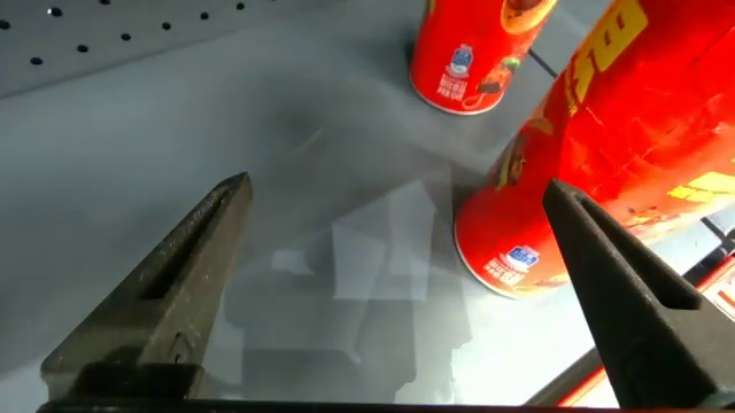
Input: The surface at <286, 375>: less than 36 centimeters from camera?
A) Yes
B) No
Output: A)
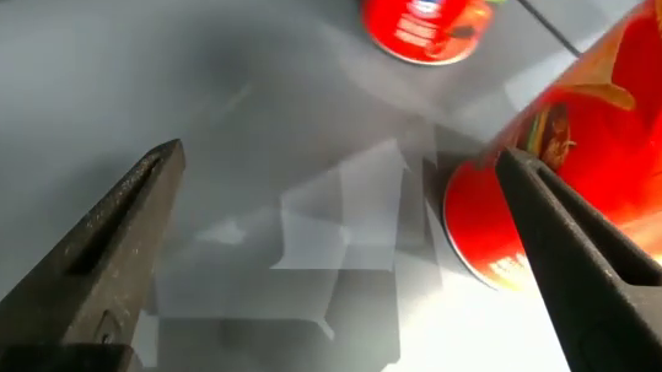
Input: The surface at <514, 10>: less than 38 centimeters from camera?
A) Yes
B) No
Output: A)
